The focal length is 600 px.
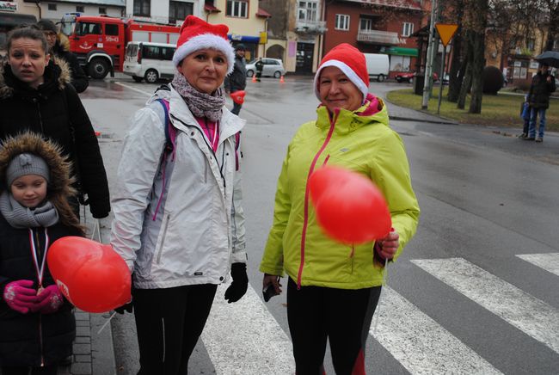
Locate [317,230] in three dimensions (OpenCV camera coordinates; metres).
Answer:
(0.18, 0.20, 2.76)

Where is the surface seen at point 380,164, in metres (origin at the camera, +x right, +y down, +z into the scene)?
(0.45, -0.10, 2.66)

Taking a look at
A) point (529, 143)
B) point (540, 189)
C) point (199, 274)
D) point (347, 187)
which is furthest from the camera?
point (529, 143)

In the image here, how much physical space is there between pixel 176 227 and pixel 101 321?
2005 millimetres

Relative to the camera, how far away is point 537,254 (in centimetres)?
665

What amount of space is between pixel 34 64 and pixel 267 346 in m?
2.38

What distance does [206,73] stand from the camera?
2.78 meters

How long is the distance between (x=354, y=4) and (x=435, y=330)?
6270 cm

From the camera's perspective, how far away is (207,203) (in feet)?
8.89

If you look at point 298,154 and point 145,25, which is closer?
point 298,154

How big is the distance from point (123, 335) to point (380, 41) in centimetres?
6439

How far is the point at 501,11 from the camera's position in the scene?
2442 centimetres

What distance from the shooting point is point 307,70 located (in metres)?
62.7

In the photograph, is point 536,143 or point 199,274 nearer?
point 199,274

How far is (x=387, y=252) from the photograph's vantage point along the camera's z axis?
252 cm

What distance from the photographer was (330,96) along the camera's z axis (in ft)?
9.45

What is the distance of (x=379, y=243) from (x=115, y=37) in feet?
110

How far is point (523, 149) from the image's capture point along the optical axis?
15109 millimetres

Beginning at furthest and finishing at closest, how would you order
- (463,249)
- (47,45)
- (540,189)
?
(540,189) → (463,249) → (47,45)

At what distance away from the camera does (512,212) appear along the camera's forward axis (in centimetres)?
836

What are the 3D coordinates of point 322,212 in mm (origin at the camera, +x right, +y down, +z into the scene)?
(161, 93, 2256)

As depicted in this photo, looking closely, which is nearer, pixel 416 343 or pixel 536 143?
pixel 416 343

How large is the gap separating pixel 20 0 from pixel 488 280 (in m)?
48.5
